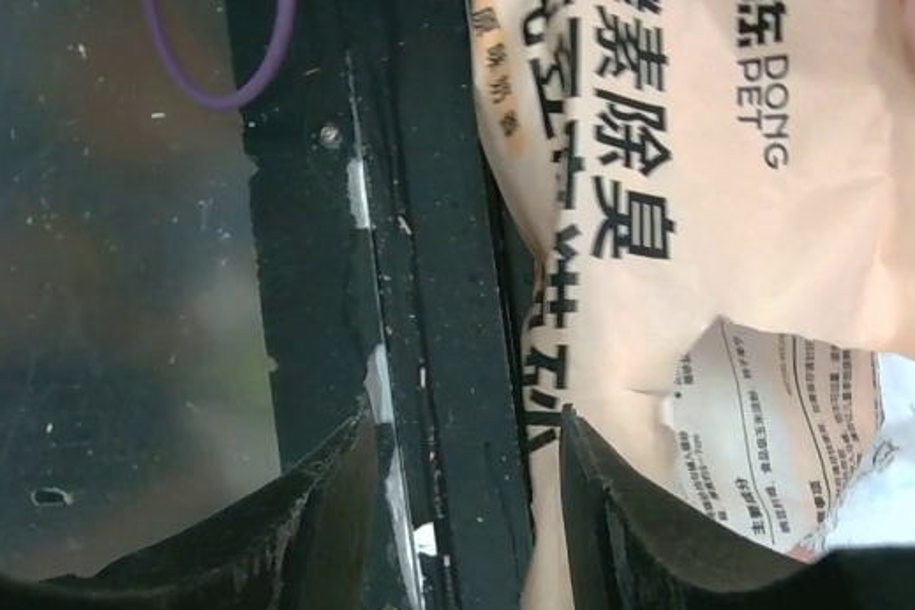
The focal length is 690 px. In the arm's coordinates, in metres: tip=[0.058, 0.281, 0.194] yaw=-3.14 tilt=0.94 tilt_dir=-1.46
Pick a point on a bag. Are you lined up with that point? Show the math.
Bag: at (723, 113)
Spot straight below the gripper: (542, 404)
Gap right in the image ≈ 0.064 m
Gap up in the image ≈ 0.085 m
Image right, in the arm's axes = (cos(yaw), sin(yaw)) = (cos(-3.14), sin(-3.14)) = (-1.000, -0.002)
Image up, in the arm's axes = (-sin(yaw), cos(yaw)) = (0.002, -1.000)
Move = gap right * image right + gap up * image up = 0.064 * (-1.000, -0.002) + 0.085 * (0.002, -1.000) = (-0.064, -0.085) m
Target = tip + move = (0.058, 0.281) + (-0.064, -0.085) = (-0.006, 0.196) m
Length of the move = sqrt((-0.064)^2 + (-0.085)^2) = 0.106 m
Lined up (within 0.02 m)? 0.106 >= 0.02, so no
